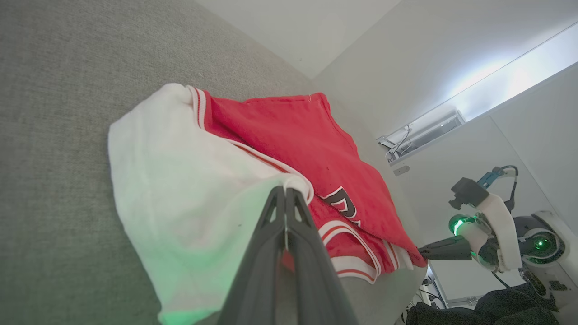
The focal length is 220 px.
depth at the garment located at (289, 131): 25.3 cm
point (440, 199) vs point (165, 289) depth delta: 104.8 cm
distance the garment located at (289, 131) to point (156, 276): 18.1 cm
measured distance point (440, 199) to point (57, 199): 141.6 cm
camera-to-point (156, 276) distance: 11.4 cm
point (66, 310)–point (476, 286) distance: 153.1 cm
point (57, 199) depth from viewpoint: 10.6 cm
